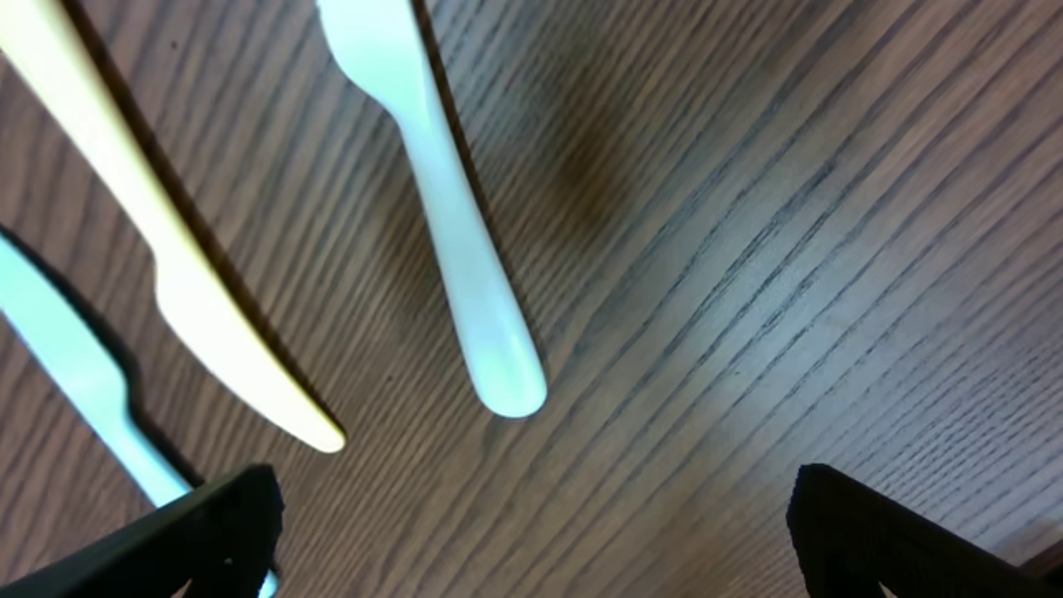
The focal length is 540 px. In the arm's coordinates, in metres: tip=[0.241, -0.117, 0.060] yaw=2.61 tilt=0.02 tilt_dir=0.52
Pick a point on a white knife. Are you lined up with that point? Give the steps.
White knife: at (442, 216)
Where the gripper would land: (530, 310)
Offset right in the picture ≈ -0.024 m
Offset up in the picture ≈ 0.030 m
Picture right, in the arm's axes = (cos(yaw), sin(yaw)) = (cos(2.61), sin(2.61)) = (-0.862, 0.507)
Picture up, in the arm's axes = (-sin(yaw), cos(yaw)) = (-0.507, -0.862)
Move = offset right × picture right + offset up × picture up = -0.024 × (-0.862, 0.507) + 0.030 × (-0.507, -0.862) = (0.005, -0.038) m
Goal = tip + move = (0.241, -0.117) + (0.005, -0.038) = (0.246, -0.155) m
Distance to move = √(0.005² + (-0.038)²) = 0.038 m
Lined up (within 0.02 m)? 0.038 ≥ 0.02, so no
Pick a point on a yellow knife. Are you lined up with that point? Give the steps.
Yellow knife: at (166, 233)
Where the gripper would land: (530, 310)
Offset right in the picture ≈ -0.099 m
Offset up in the picture ≈ 0.025 m
Picture right, in the arm's axes = (cos(yaw), sin(yaw)) = (cos(2.61), sin(2.61)) = (-0.862, 0.507)
Picture up, in the arm's axes = (-sin(yaw), cos(yaw)) = (-0.507, -0.862)
Move = offset right × picture right + offset up × picture up = -0.099 × (-0.862, 0.507) + 0.025 × (-0.507, -0.862) = (0.073, -0.072) m
Goal = tip + move = (0.241, -0.117) + (0.073, -0.072) = (0.314, -0.189) m
Distance to move = √(0.073² + (-0.072)²) = 0.103 m
Lined up (within 0.02 m)? 0.103 ≥ 0.02, so no
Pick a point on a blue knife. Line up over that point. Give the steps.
Blue knife: at (83, 391)
Where the gripper would land: (530, 310)
Offset right in the picture ≈ -0.143 m
Offset up in the picture ≈ -0.029 m
Picture right, in the arm's axes = (cos(yaw), sin(yaw)) = (cos(2.61), sin(2.61)) = (-0.862, 0.507)
Picture up, in the arm's axes = (-sin(yaw), cos(yaw)) = (-0.507, -0.862)
Move = offset right × picture right + offset up × picture up = -0.143 × (-0.862, 0.507) + (-0.029) × (-0.507, -0.862) = (0.138, -0.048) m
Goal = tip + move = (0.241, -0.117) + (0.138, -0.048) = (0.379, -0.165) m
Distance to move = √(0.138² + (-0.048)²) = 0.146 m
Lined up to begin with (within 0.02 m)? 0.146 ≥ 0.02, so no
